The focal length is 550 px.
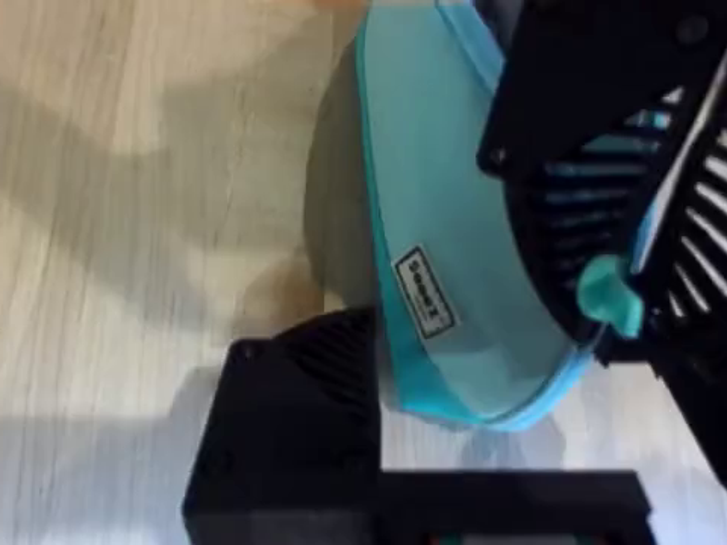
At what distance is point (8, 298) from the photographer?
0.197m

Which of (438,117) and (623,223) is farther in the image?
(438,117)

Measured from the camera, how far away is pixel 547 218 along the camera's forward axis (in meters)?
0.143

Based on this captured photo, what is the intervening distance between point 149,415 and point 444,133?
15.4 cm

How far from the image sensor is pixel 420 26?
234 millimetres

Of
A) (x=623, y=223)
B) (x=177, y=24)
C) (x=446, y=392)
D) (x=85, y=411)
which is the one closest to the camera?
(x=623, y=223)

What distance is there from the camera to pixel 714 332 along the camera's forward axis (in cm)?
13.2

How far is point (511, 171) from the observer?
0.135 m

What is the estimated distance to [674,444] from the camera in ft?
0.956

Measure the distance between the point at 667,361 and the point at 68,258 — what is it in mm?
201

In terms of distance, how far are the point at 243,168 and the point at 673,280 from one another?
0.580ft

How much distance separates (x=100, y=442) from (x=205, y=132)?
0.431 ft

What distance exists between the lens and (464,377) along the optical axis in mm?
209

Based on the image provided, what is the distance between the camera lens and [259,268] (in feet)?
0.768

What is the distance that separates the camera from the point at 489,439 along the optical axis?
0.251 m

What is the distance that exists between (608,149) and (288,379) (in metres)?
0.104

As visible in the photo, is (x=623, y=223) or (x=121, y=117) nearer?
(x=623, y=223)

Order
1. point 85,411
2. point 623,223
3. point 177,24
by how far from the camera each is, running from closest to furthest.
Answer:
point 623,223 < point 85,411 < point 177,24

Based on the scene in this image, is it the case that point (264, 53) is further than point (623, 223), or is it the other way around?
point (264, 53)

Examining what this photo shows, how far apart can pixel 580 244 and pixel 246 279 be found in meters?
0.137

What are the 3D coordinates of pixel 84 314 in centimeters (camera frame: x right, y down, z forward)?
(-10.1, 1.5, 20.5)

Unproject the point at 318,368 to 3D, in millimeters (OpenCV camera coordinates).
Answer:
(-10, 21, 123)

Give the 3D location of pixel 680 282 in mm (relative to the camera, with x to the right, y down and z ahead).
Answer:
(78, 2, 133)
